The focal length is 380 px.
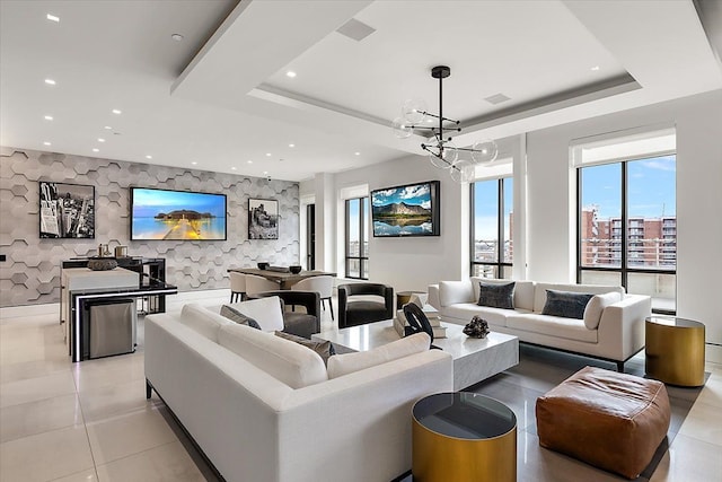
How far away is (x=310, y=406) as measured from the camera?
1529mm

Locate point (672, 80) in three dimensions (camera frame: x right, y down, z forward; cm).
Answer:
(283, -145, 346)

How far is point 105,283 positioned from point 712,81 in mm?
6637

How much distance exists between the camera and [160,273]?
7.40 m

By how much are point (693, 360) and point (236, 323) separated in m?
4.03

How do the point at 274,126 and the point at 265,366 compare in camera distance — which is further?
the point at 274,126

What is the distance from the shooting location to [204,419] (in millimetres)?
2043

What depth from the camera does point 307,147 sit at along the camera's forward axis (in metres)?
6.89

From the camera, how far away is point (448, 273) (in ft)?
22.7

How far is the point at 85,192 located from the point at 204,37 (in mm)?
6120

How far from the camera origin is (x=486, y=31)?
3010 millimetres

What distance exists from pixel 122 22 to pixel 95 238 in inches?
244

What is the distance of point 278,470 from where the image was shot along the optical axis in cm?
144

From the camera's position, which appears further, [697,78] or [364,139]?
[364,139]

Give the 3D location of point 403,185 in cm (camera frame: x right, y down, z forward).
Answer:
(85, -111, 770)

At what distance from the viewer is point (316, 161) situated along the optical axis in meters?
8.17

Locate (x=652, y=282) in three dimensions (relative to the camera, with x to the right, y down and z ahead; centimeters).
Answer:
(368, 53, 482)

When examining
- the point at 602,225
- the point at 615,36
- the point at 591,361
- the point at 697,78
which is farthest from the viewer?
the point at 602,225

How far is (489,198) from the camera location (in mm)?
6629

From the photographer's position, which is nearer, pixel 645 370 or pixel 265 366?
pixel 265 366

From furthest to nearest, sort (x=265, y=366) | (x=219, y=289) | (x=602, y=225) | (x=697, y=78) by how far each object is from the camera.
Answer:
1. (x=219, y=289)
2. (x=602, y=225)
3. (x=697, y=78)
4. (x=265, y=366)

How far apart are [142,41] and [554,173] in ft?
16.8

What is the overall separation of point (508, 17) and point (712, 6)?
4.56 feet
